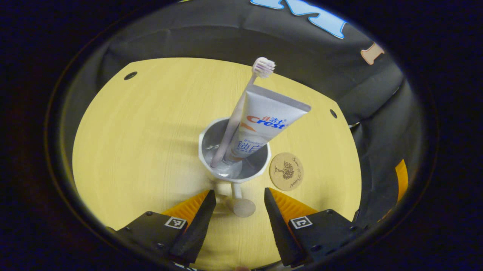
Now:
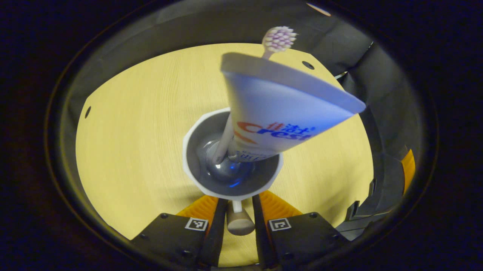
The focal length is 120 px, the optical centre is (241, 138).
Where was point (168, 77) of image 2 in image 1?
[238, 87]
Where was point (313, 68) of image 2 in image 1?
[336, 117]
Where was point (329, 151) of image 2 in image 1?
[335, 179]
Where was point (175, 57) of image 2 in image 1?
[241, 70]
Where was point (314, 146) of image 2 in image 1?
[327, 173]
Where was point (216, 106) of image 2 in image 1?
hidden
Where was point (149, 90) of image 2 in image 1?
[218, 89]
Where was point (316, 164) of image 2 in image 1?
[326, 186]
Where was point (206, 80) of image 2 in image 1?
hidden
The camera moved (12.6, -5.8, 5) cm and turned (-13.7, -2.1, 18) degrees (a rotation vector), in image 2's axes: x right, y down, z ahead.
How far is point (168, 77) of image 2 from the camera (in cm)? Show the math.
Match in image 1: (238, 87)
Lens distortion: too large to triangulate
Depth ≈ 23.6 cm
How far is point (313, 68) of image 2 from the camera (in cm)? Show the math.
Match in image 1: (336, 117)
Lens distortion: too large to triangulate
Depth ≈ 35.1 cm
